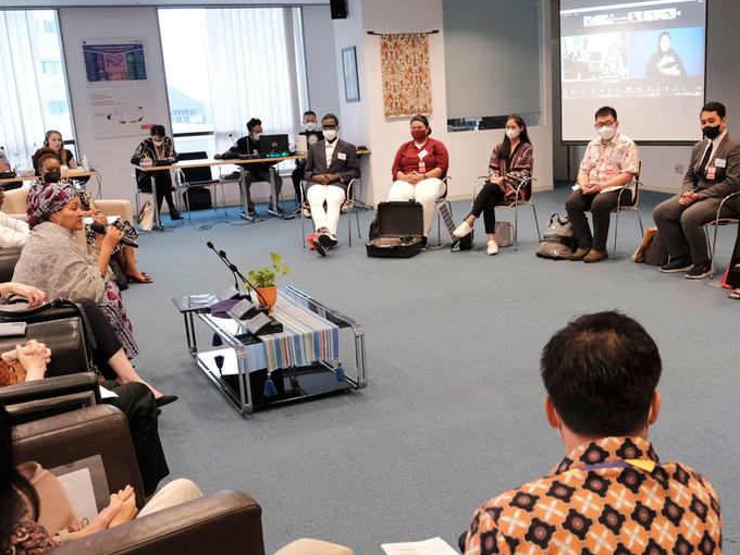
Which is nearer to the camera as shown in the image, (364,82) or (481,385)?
(481,385)

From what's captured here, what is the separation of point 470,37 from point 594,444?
32.9ft

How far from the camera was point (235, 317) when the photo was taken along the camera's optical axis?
161 inches

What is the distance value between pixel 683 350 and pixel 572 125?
525 centimetres

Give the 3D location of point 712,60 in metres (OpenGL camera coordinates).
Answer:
(3.92, 2.49, -9.15)

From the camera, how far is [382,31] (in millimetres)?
10200

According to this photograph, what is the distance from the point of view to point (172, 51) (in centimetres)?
1144

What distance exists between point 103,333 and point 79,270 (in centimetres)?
33

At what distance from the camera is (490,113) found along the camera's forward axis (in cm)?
1093

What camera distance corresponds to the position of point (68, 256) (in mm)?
3925

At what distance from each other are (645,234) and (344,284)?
99.1 inches

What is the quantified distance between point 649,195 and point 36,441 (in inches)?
361

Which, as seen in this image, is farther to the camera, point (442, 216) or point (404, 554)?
point (442, 216)

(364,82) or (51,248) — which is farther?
(364,82)

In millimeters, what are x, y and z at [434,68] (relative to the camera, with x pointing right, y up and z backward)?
(834, 2676, -10498)

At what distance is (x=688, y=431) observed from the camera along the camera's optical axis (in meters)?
3.38

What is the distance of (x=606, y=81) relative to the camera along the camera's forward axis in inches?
345

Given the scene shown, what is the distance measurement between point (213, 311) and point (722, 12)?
735 centimetres

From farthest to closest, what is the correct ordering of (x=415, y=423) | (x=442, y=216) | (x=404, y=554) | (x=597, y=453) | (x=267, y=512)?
(x=442, y=216) > (x=415, y=423) > (x=267, y=512) > (x=404, y=554) > (x=597, y=453)

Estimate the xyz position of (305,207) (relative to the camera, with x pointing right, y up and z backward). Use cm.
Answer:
(-65, 72, -850)

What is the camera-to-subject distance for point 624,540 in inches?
45.2

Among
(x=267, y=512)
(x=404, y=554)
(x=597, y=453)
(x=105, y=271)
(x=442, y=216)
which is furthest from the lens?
(x=442, y=216)

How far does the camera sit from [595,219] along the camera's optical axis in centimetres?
674
